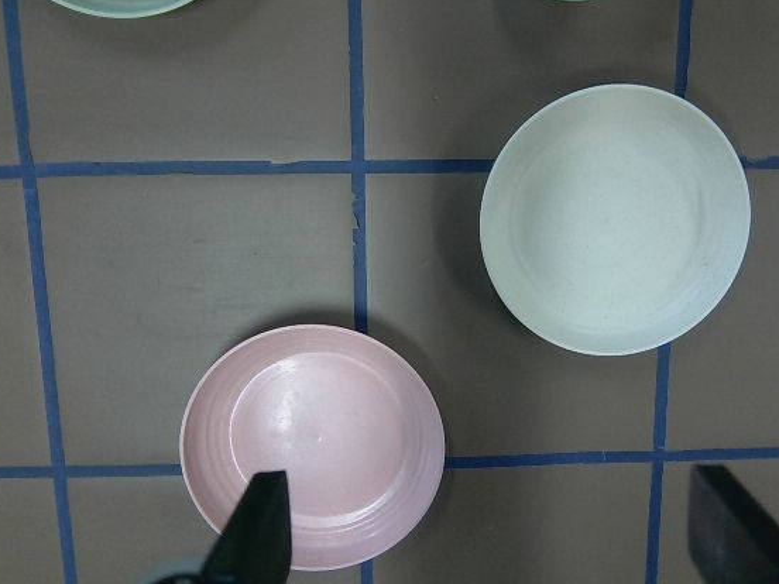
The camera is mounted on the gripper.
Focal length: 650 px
Operator: For a straight-on approach to the cream plate at pixel 614,219, what lateral and vertical repositioning does the gripper need first?
Robot: right 5.0 inches; up 1.7 inches
Operator: With respect to the gripper, is the pink plate at pixel 313,446 located on the left or on the right?
Robot: left
Operator: Determine if the end effector, advanced 24 inches along its pointing direction, would still be short of the pink plate at pixel 313,446.
Robot: no
Operator: Distance of the cream plate at pixel 614,219 from the lens?
Robot: 19.9 inches
